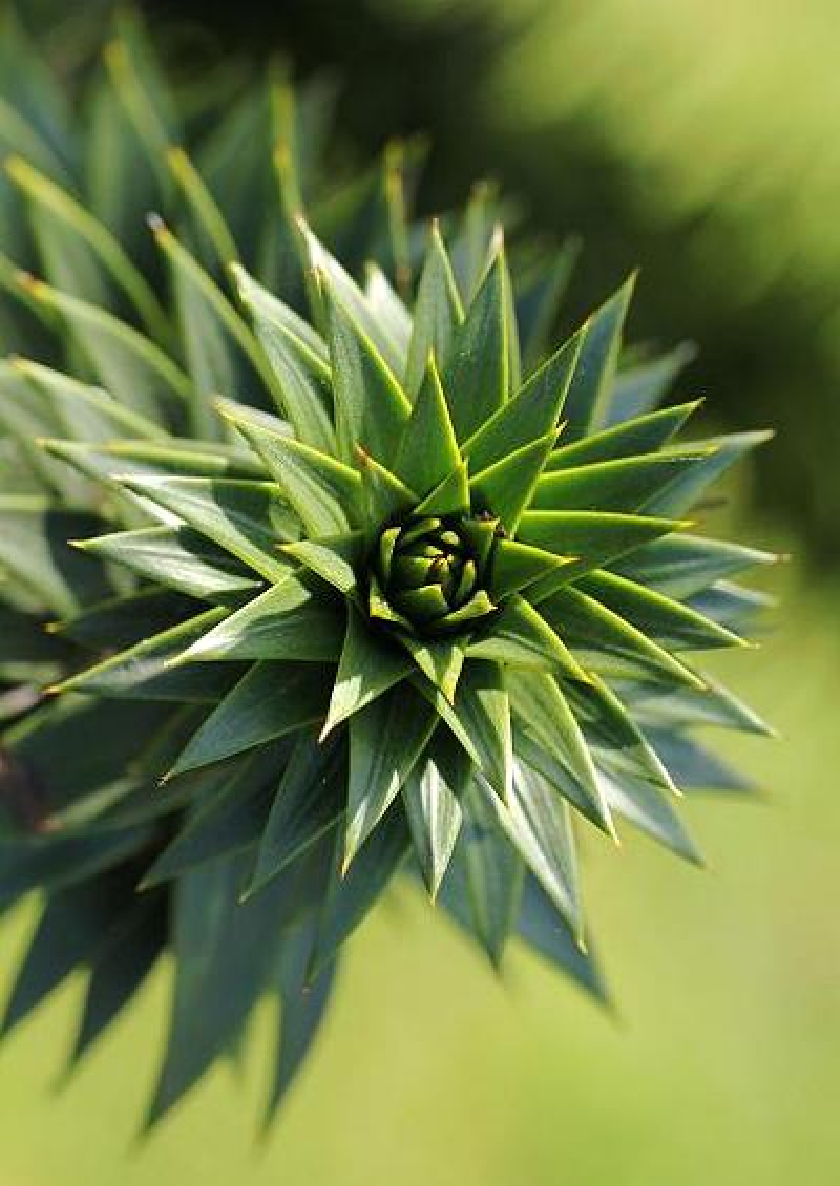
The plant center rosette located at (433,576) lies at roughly 33.2 cm from the camera.
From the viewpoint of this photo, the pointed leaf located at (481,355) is 33.9 cm away.
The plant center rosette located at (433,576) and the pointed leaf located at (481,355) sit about 3.3 cm from each other.
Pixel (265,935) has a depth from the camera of 39.8 cm.
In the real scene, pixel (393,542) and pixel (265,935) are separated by 9.5 cm, point to point.
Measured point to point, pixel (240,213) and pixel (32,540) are 9.7 cm apart.
